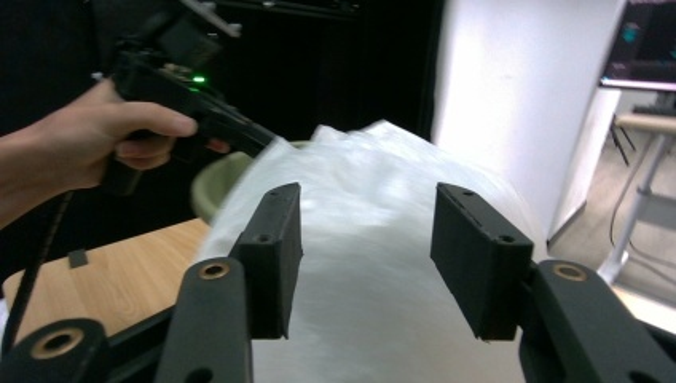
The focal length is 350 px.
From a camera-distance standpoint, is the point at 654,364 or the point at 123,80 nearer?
the point at 654,364

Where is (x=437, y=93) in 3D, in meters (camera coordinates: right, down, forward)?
(0.551, -0.538, 1.879)

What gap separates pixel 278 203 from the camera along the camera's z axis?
0.297 ft

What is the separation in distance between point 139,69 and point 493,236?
0.809ft

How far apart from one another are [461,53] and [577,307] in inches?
75.72

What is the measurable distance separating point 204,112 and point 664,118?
1.626 metres

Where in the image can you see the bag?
(375, 264)

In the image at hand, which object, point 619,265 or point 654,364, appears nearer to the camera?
point 654,364

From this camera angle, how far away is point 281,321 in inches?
3.03

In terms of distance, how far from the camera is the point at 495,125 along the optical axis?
1.739 meters

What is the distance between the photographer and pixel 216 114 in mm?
251

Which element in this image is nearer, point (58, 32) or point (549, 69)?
point (58, 32)

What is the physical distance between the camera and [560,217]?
5.850ft

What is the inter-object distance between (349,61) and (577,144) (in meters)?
1.120

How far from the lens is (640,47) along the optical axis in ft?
4.482

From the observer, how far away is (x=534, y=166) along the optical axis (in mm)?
1672

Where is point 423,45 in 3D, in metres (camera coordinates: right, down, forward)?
(0.375, -0.634, 1.490)

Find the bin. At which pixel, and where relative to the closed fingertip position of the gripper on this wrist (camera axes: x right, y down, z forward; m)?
(219, 184), offset (-0.104, -0.015, 0.168)

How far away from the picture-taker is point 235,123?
25.9cm
